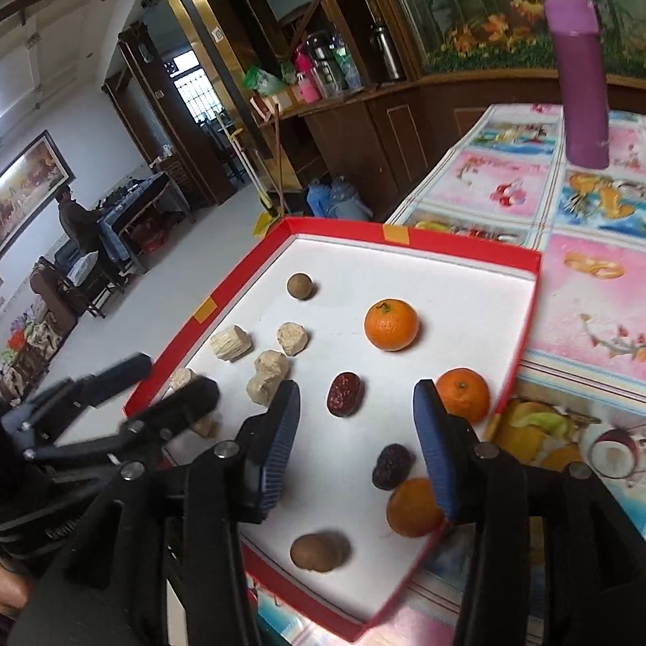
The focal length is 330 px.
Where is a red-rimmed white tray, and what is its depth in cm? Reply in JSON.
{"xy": [464, 245], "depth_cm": 23.9}
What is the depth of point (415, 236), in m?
0.26
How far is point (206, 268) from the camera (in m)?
2.29
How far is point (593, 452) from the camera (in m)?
0.13
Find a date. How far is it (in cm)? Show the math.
Pixel: (345, 394)
Edge pixels: (338, 417), (353, 373)
Span in the image = √((353 − 338)² + (417 − 373)²) = 46 px
True span ≈ 2.9 cm
Depth = focal length × true span ÷ span in the image = 330 × 2.9 ÷ 46 = 20.8 cm
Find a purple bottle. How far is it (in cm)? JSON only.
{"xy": [580, 82], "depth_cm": 22.7}
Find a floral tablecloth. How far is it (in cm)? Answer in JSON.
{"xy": [623, 303], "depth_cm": 17.9}
